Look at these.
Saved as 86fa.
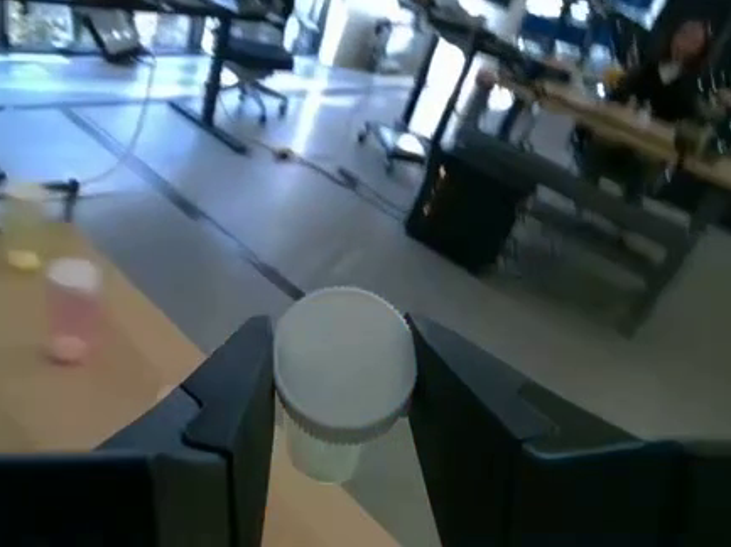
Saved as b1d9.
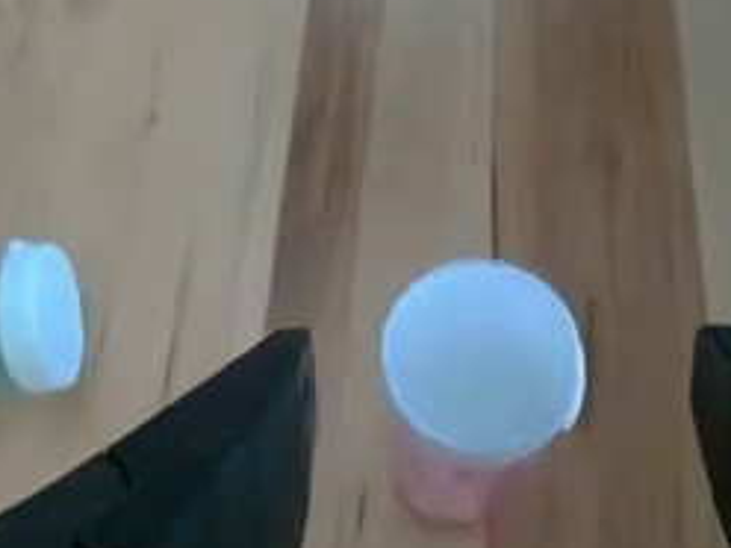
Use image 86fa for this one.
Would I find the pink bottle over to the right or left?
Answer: Left
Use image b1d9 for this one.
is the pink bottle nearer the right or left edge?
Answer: Right
